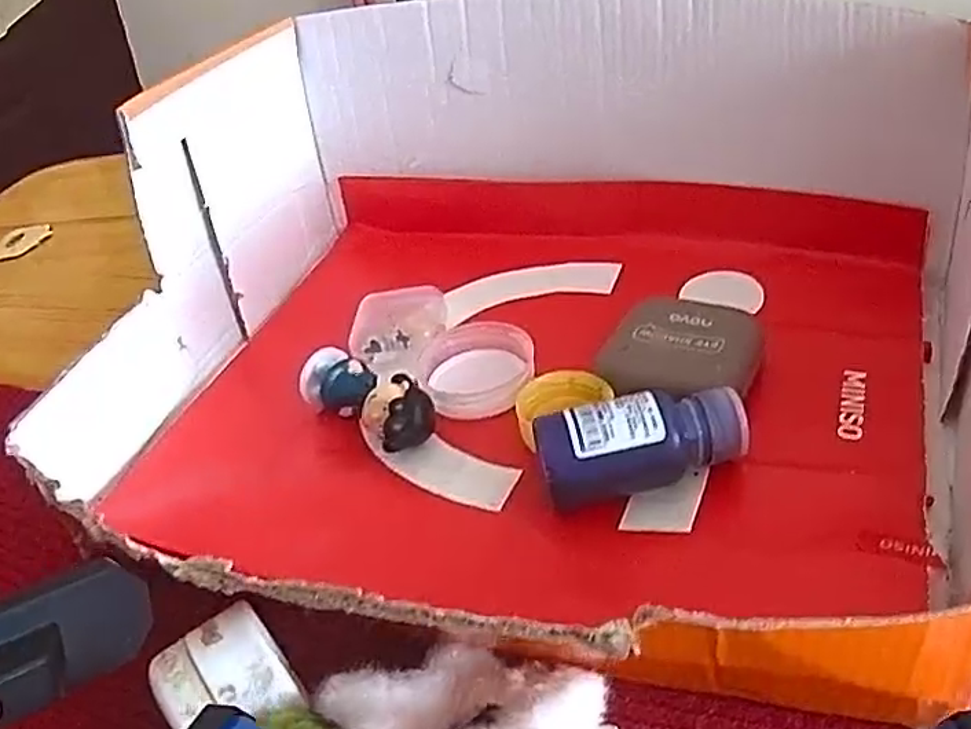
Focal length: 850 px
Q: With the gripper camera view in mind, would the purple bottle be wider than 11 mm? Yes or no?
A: yes
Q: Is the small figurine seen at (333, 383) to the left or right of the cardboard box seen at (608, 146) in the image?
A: left
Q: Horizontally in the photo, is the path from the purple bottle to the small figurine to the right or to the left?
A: left
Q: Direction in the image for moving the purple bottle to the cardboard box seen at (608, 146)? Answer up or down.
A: up
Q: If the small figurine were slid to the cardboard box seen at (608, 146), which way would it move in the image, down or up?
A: up
